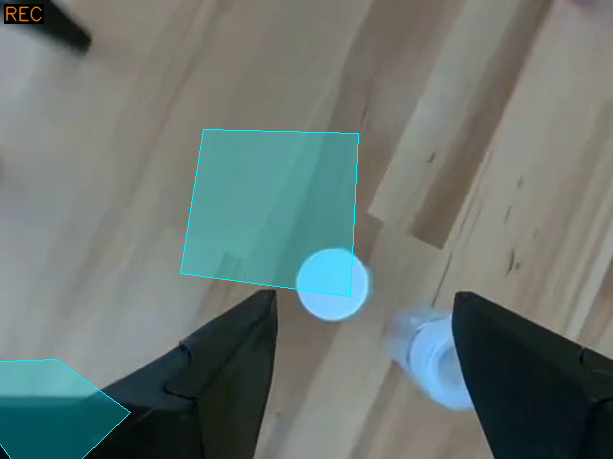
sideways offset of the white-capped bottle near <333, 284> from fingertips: Left: 0.010m.
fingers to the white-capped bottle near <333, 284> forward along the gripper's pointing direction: 0.049m.
